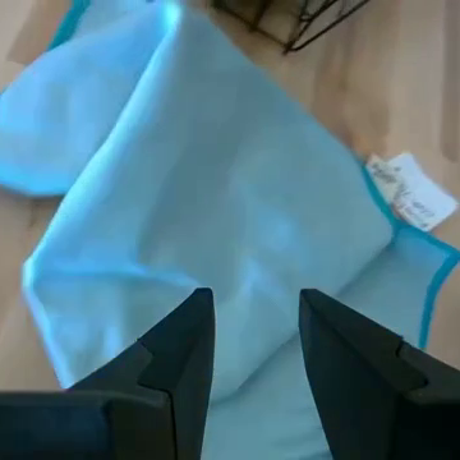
Input: Which half of the photo could be discarded by mistake without losing the white tag near (x=426, y=205), right or left?
Output: Left
Input: If every pixel's x were replaced by width minus x, which side would the white tag near (x=426, y=205) land on, right or left?
Output: Left
